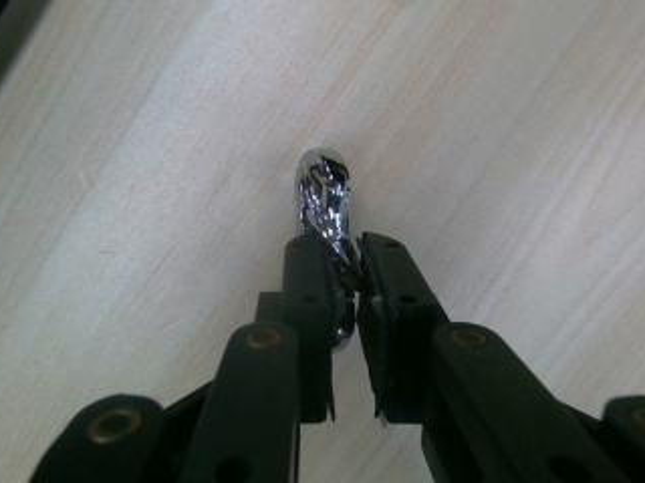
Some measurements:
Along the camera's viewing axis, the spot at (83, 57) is 10 centimeters out.
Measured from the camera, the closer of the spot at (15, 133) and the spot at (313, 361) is the spot at (313, 361).
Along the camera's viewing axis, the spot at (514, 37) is 12 centimeters out.
